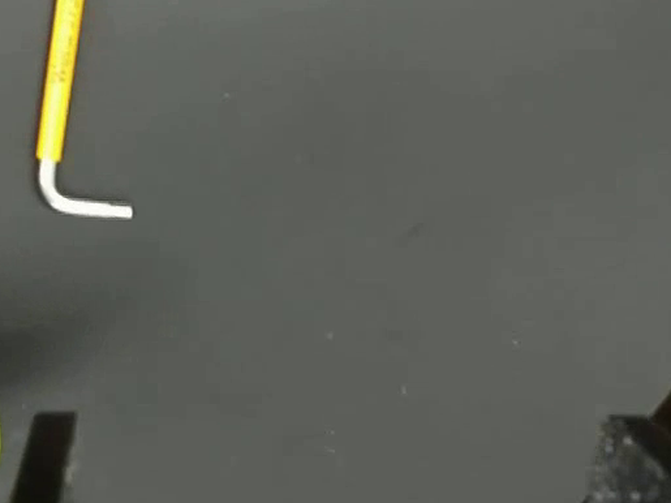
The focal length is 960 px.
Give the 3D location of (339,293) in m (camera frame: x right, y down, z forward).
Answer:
(0.001, 0.017, 0.379)

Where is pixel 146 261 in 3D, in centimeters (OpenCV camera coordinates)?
(-6.8, 0.3, 34.1)

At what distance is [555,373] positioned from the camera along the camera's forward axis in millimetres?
435

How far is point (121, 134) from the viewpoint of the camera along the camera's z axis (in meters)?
0.32

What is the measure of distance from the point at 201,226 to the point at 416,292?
96mm

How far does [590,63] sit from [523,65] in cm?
2.9

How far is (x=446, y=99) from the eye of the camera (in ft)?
1.22

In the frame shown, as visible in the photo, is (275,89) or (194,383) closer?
(275,89)

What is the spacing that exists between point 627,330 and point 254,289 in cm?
17.6

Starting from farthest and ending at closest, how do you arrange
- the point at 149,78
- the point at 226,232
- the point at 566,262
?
the point at 566,262 → the point at 226,232 → the point at 149,78

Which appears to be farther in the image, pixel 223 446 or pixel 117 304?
pixel 223 446

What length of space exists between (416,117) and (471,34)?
34mm

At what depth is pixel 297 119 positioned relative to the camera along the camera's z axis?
0.35m

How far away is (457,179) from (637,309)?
11.4cm

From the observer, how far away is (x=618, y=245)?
0.43 meters

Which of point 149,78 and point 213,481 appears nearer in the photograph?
point 149,78

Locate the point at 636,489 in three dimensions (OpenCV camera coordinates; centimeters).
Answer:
(4.5, 3.7, 15.4)

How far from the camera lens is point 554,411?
44.2 cm

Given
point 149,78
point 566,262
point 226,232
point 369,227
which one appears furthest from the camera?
point 566,262

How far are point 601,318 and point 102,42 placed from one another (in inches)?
9.67

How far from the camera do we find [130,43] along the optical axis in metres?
0.32

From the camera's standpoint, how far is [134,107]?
322 mm

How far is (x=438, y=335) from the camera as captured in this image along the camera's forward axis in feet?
1.33
